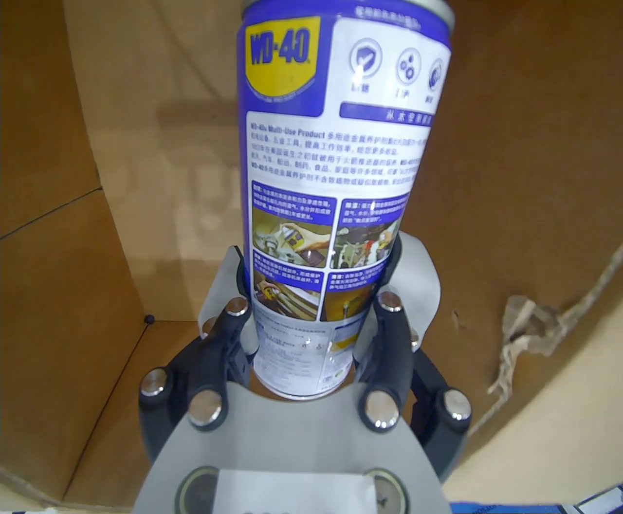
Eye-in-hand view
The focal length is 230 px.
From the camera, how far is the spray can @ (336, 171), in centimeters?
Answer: 6.3 cm.
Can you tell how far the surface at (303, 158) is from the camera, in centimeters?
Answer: 6.3 cm.
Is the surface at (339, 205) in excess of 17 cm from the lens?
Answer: No.
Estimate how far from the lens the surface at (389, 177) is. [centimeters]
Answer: 6.7 cm.
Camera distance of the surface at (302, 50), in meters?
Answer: 0.052 m.
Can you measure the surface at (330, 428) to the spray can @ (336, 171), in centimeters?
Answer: 6.6 cm.
